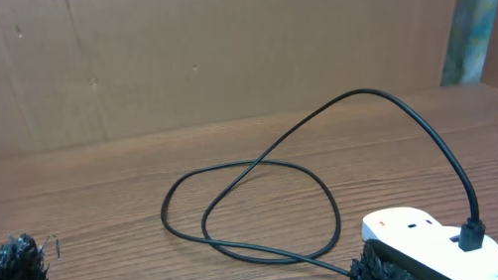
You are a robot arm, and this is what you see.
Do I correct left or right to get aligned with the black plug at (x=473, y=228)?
right
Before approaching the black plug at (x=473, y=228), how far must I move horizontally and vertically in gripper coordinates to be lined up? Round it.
right by 12 cm; down by 3 cm
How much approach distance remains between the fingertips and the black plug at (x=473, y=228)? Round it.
5 cm
